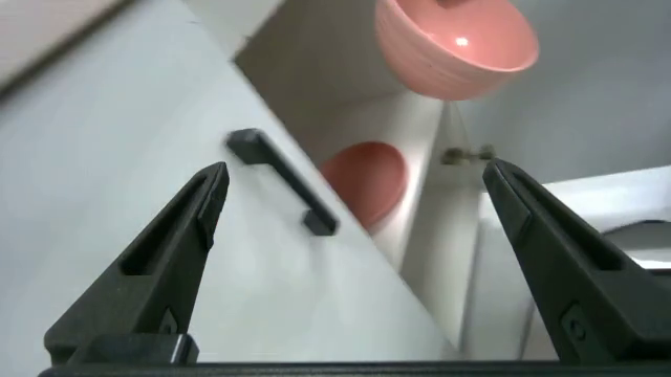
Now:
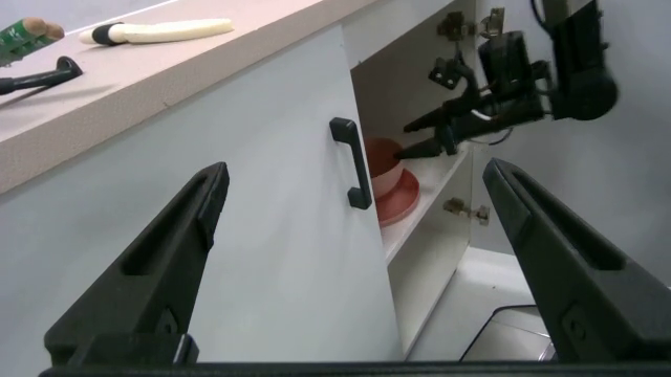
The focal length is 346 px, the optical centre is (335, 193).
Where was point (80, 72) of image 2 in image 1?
out of view
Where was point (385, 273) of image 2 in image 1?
[398, 282]
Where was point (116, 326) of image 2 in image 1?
on the gripper
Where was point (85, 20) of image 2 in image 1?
out of view
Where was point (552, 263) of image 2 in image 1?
on the gripper
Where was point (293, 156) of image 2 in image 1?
hidden
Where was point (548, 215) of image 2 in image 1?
on the gripper
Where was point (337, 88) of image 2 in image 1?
[214, 92]
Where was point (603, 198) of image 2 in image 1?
[617, 86]
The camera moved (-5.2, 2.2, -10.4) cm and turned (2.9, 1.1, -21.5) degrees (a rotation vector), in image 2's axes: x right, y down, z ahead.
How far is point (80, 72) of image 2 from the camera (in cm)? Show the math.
Match in image 1: out of view, so can't triangulate
Estimated depth ~ 21.8 cm
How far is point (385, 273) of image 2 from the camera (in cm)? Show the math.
Match in image 1: (398, 282)
Lens distortion: small
Corrected for the turn = (398, 282) rotated by (-2.9, -1.1, 21.5) degrees = (352, 316)
Shift in y = 316 - 273 = 43 px
Pixels from centre = 316 - 193 = 123 px
Depth = (focal length * move down - pixels from centre * move ahead) / shift = (346 * 2.2 - 123 * (-10.4)) / 43 = (761.2 - (-1279.2)) / 43 = 2040.4 / 43 = 47.5 cm
